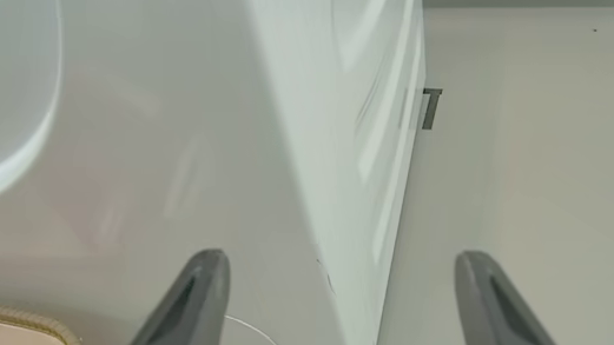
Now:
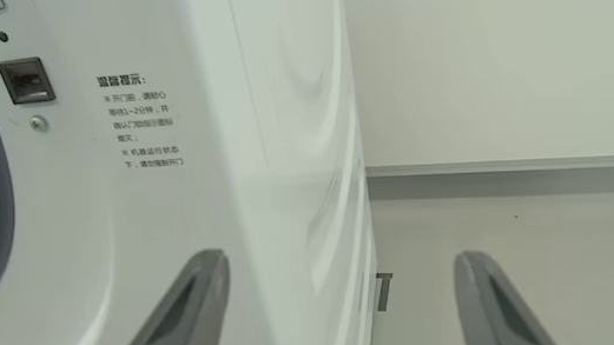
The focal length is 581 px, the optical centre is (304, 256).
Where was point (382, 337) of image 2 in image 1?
[424, 155]
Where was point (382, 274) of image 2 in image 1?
[430, 90]
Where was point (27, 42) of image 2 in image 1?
out of view
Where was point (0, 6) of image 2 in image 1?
out of view
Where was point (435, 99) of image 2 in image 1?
out of view
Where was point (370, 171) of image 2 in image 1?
out of view
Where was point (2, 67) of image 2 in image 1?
out of view
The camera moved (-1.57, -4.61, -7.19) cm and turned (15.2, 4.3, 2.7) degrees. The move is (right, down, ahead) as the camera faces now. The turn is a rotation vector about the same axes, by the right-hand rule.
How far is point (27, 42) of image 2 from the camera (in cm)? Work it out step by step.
Same point in image 1: out of view, so can't triangulate
Estimated depth: about 27.0 cm
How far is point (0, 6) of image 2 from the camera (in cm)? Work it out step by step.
Same point in image 1: out of view, so can't triangulate
Estimated depth: about 26.2 cm
